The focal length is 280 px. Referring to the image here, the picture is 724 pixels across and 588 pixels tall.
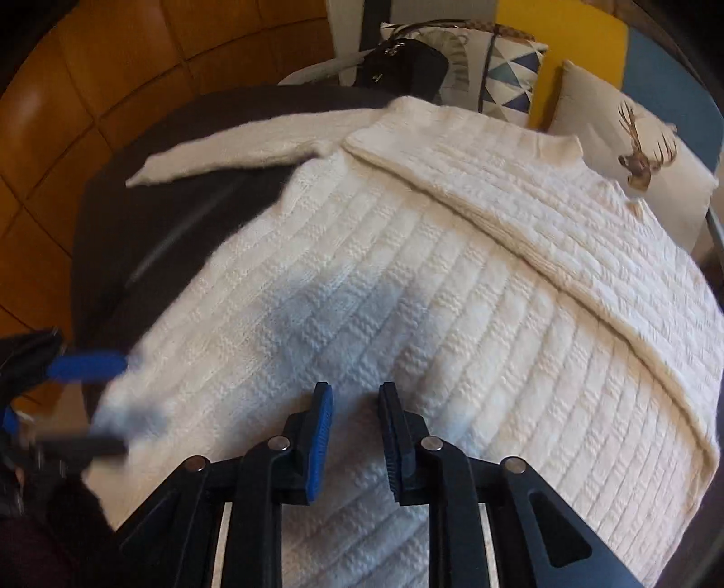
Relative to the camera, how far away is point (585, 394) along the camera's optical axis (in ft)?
0.353

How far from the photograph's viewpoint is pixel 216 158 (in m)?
0.255

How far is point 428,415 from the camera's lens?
0.383 feet

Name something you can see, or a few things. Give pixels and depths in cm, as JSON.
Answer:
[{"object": "dark round worktop", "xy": [135, 235], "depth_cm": 22.6}, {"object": "cream knit sweater", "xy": [453, 281], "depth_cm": 14.8}]

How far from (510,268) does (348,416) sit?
12.4 cm

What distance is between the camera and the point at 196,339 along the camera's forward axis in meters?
0.147

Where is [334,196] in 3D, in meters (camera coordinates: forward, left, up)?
(0.187, 0.018, 0.081)

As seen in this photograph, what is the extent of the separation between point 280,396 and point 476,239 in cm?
14.6

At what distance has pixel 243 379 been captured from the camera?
13.3cm

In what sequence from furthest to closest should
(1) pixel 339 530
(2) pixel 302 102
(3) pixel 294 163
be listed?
(2) pixel 302 102
(3) pixel 294 163
(1) pixel 339 530

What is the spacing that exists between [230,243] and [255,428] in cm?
12.3

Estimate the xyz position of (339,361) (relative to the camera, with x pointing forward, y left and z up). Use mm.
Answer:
(133, 10, -25)

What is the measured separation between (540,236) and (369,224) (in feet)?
0.361

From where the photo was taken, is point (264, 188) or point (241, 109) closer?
point (264, 188)

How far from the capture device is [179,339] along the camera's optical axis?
0.149 m

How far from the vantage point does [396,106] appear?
0.231m

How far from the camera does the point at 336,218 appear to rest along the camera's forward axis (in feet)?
0.581

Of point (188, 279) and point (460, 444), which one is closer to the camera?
point (460, 444)
